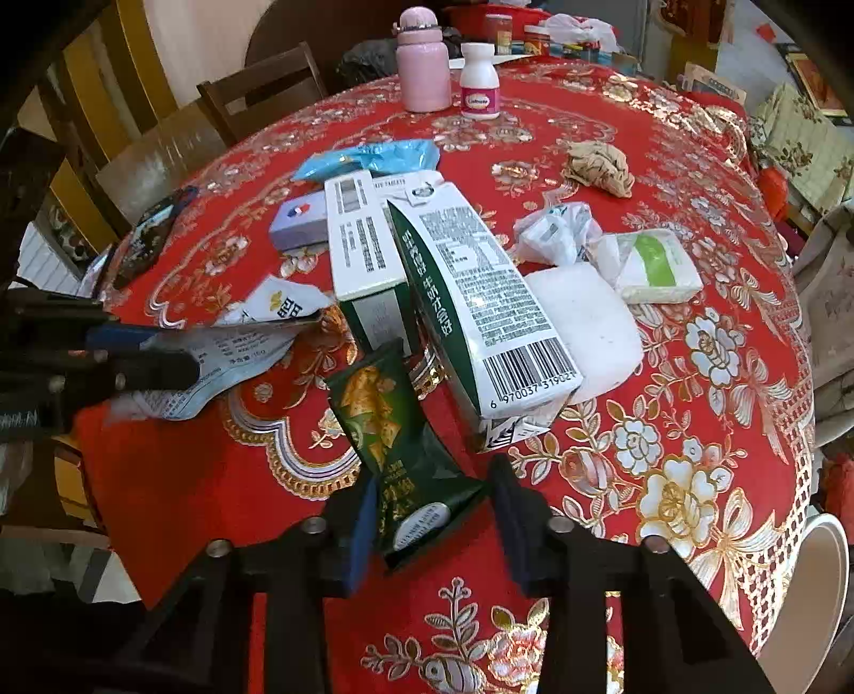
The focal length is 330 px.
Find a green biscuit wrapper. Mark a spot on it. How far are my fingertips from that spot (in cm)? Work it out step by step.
Where the fingertips would meet: at (432, 470), depth ≈ 12.9 cm
Green biscuit wrapper: at (425, 493), depth ≈ 10.0 cm
Forward = object depth - fingertip depth = 10.0 - 12.9 = -2.9 cm
Right of the fingertips ≈ -0.2 cm
Down from the fingertips ≈ -0.1 cm
Distance = sqrt(forward^2 + right^2 + down^2) = sqrt((-2.9)^2 + (-0.2)^2 + (-0.1)^2) = 2.9 cm
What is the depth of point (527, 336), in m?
0.096
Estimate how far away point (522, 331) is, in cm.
9.7
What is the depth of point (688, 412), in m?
0.128
